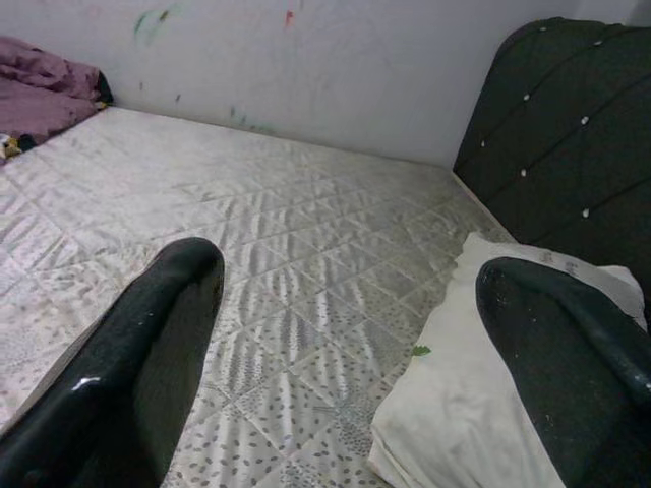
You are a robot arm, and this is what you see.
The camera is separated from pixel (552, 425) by 7.7 cm.
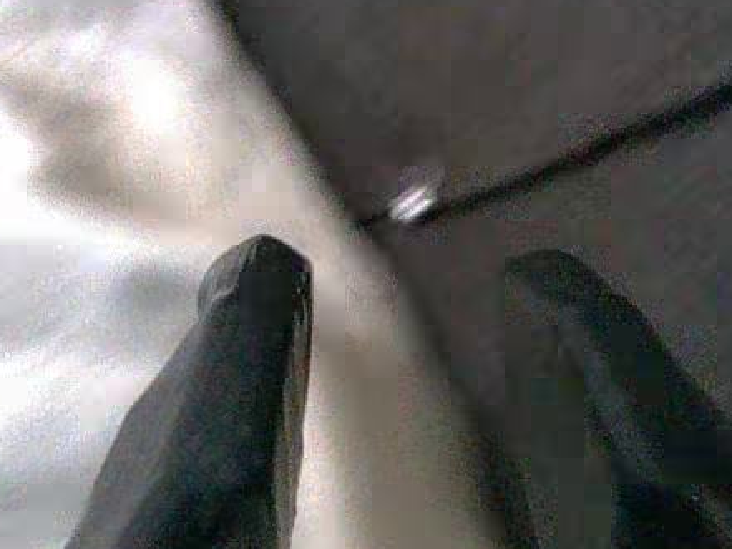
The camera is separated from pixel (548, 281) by 8.4 cm.
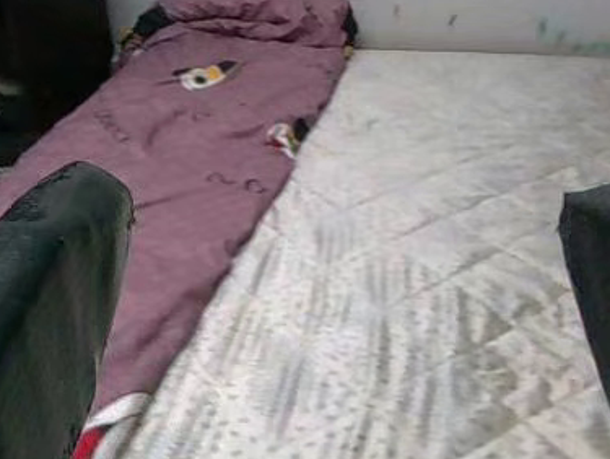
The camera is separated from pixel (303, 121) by 109.1 cm.
